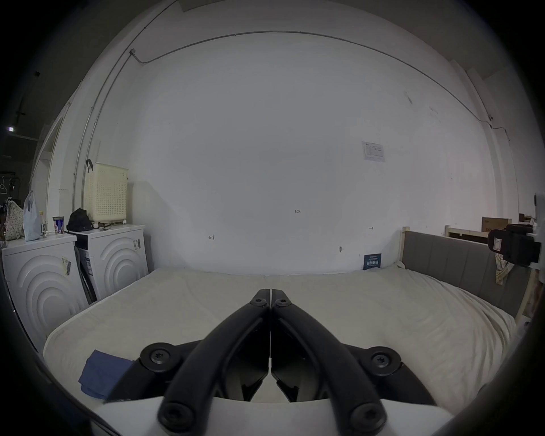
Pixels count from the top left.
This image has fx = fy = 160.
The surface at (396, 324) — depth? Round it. About 0.44 metres
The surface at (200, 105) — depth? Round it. About 1.11 metres
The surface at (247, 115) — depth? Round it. About 1.11 metres
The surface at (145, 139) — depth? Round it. About 1.14 metres
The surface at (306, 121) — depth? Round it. About 1.11 metres
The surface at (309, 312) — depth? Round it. About 0.63 metres
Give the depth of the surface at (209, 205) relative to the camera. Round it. About 1.15 metres
